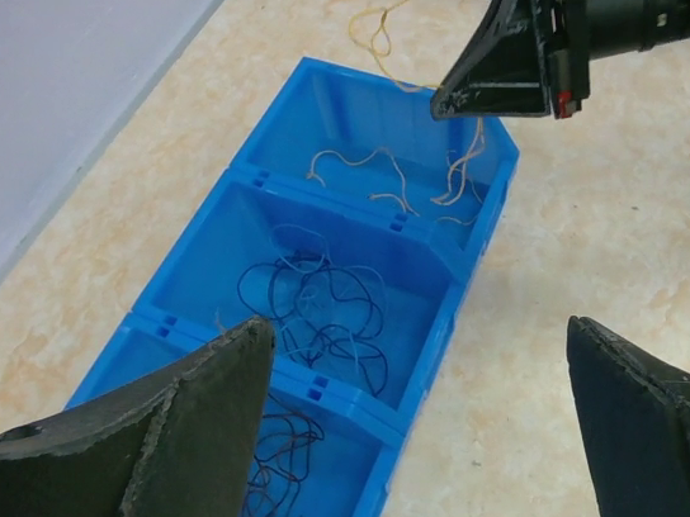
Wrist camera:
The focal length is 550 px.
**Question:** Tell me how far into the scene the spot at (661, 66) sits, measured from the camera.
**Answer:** 25.1 inches.

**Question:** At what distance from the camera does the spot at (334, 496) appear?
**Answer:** 18.6 inches.

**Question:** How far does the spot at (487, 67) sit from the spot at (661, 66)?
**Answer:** 17.7 inches.

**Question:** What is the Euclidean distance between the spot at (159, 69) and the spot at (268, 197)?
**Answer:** 14.8 inches.

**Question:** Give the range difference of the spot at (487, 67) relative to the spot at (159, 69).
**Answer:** -17.4 inches.

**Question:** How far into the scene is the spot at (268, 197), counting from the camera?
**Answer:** 20.1 inches.

